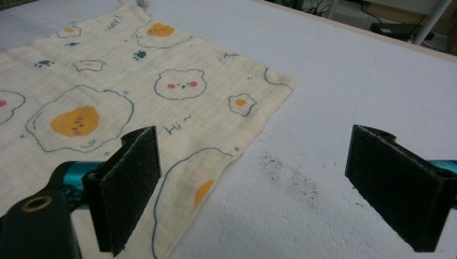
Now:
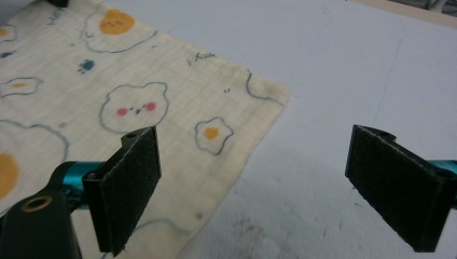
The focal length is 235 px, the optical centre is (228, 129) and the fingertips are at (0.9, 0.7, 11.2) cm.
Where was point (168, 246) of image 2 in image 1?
[217, 162]
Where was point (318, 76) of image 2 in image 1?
[316, 73]
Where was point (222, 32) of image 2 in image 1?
[243, 40]
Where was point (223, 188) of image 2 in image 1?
[252, 135]
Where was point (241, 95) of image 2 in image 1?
[260, 81]
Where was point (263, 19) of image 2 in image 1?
[273, 34]
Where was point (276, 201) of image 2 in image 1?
[289, 147]
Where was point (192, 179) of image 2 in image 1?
[229, 129]
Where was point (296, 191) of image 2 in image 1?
[303, 142]
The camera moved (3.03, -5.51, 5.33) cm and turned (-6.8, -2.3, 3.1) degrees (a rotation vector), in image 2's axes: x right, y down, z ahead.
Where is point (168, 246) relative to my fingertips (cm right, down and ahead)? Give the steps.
In image 1: (217, 162)
Lens distortion: small
Without the rotation = (217, 162) rotated by (6.8, 2.3, -3.1) degrees = (228, 134)
Disparity in y = 134 − 246 = -112 px
Pixels from centre = 134 − 129 = 5 px
Depth = (focal length × move down − pixels from centre × move ahead) ÷ disparity = (235 × (-5.51) − 5 × 5.33) ÷ (-112) = (-1294.85 − 26.65) ÷ (-112) = -1321.5 ÷ (-112) = 11.8 cm
Right of the camera = (x − centre x) × depth ÷ focal length = (168 − 228) × 11.8 ÷ 235 = -3.0 cm
Down from the camera = (y − centre y) × depth ÷ focal length = (246 − 129) × 11.8 ÷ 235 = 5.9 cm
From the fingertips = (right, down, depth) − fingertips = (-3.0, 5.9, 11.8) − (0.9, 0.7, 11.2) = (-3.9, 5.2, 0.6) cm
Between the fingers? no
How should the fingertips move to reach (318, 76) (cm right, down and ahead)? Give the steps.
In image 1: (316, 73)
Lens distortion: small
Without the rotation = (316, 73) rotated by (6.8, 2.3, -3.1) degrees = (326, 36)
Disparity in y = 36 − 76 = -40 px
Pixels from centre = 36 − 129 = -93 px
Depth = (focal length × move down − pixels from centre × move ahead) ÷ disparity = (235 × (-5.51) − (-93) × 5.33) ÷ (-40) = (-1294.85 − (-495.69)) ÷ (-40) = -799.16 ÷ (-40) = 20.0 cm
Right of the camera = (x − centre x) × depth ÷ focal length = (318 − 228) × 20.0 ÷ 235 = 7.7 cm
Down from the camera = (y − centre y) × depth ÷ focal length = (76 − 129) × 20.0 ÷ 235 = -4.5 cm
From the fingertips = (right, down, depth) − fingertips = (7.7, -4.5, 20.0) − (0.9, 0.7, 11.2) = (6.8, -5.2, 8.8) cm
Between the fingers? no
